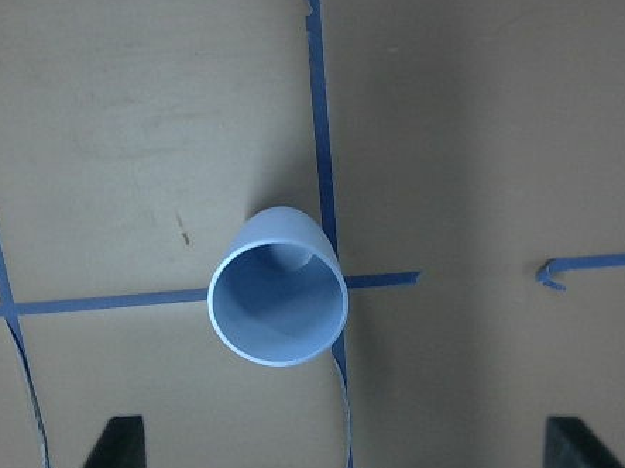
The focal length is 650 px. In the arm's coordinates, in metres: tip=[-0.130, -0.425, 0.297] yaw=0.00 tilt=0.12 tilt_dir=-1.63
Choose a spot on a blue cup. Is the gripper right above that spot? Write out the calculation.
Blue cup: pixel (277, 298)
Spot straight below the gripper: (312, 179)
Error right in the picture ≈ -0.025 m
Error up in the picture ≈ -0.076 m
Picture right, in the arm's axes = (cos(yaw), sin(yaw)) = (cos(0.00), sin(0.00)) = (1.000, 0.000)
Picture up, in the arm's axes = (-sin(yaw), cos(yaw)) = (0.000, 1.000)
Move = error right × picture right + error up × picture up = -0.025 × (1.000, 0.000) + (-0.076) × (0.000, 1.000) = (-0.025, -0.076) m
Goal = tip + move = (-0.130, -0.425) + (-0.025, -0.076) = (-0.155, -0.501) m
Distance to move = √((-0.025)² + (-0.076)²) = 0.080 m
Lined up (within 0.02 m)? 0.080 ≥ 0.02, so no
